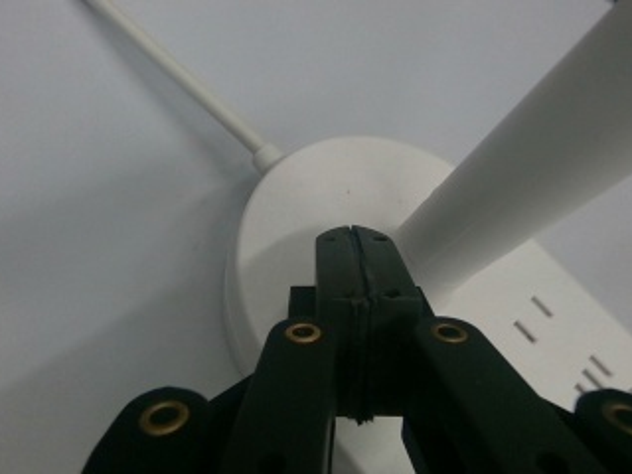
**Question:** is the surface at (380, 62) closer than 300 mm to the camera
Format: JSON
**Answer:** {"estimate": true}

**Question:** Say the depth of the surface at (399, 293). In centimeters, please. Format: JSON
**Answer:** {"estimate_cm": 7.7}

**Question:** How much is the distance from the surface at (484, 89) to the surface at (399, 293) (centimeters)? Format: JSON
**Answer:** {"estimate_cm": 20.3}

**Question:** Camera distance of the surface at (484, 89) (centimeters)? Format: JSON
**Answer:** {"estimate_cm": 23.9}

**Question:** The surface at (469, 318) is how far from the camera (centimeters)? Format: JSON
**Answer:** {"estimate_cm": 12.4}

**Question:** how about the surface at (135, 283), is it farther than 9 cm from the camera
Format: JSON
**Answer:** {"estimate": true}

